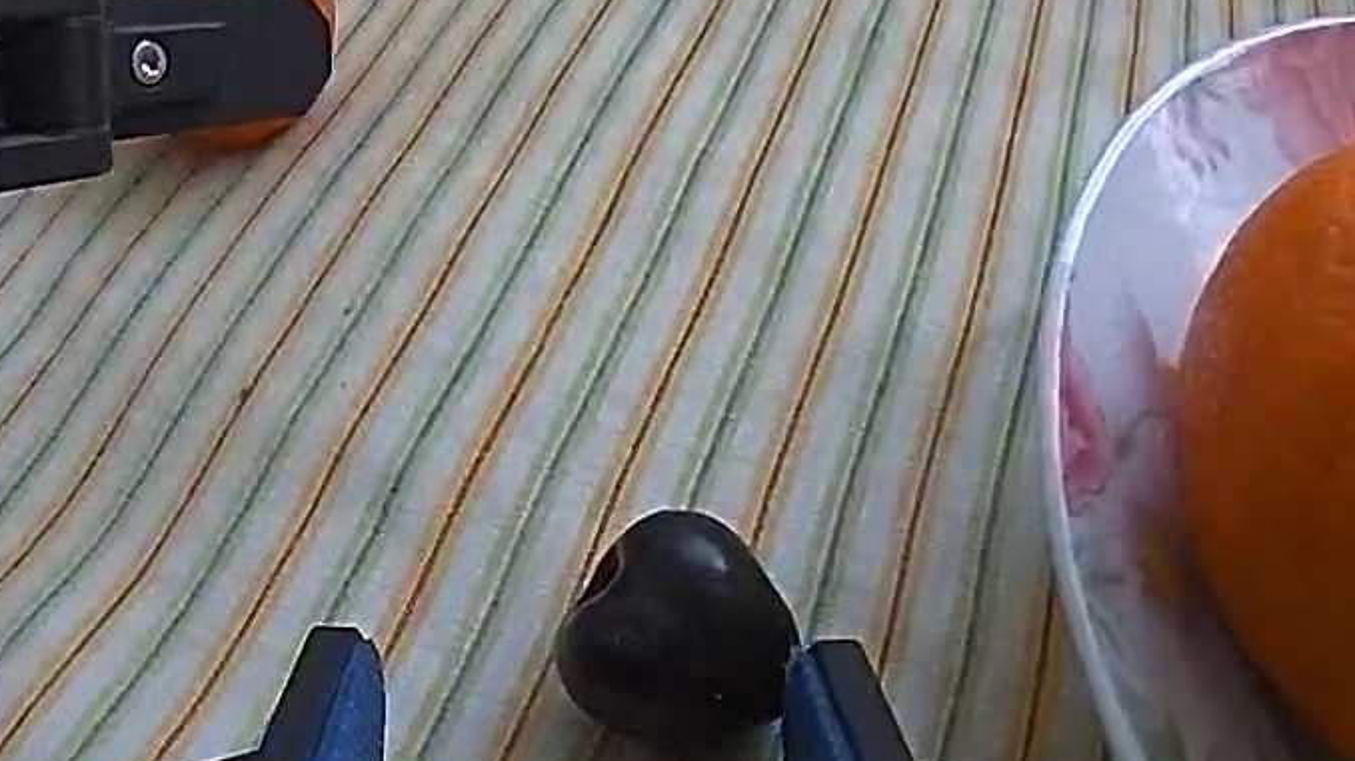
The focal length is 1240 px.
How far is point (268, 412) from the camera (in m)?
0.17
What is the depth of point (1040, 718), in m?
0.13
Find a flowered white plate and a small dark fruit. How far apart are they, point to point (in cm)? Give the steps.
Flowered white plate: at (1110, 376), depth ≈ 12.3 cm
Small dark fruit: at (672, 630), depth ≈ 12.2 cm
Offset in the image plane ≈ 5.4 cm
Depth offset = 12.3 - 12.2 = 0.1 cm
Distance = √(offset in the image plane² + depth offset²) = √(5.4² + 0.1²) = 5.4 cm
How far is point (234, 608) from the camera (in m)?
0.15
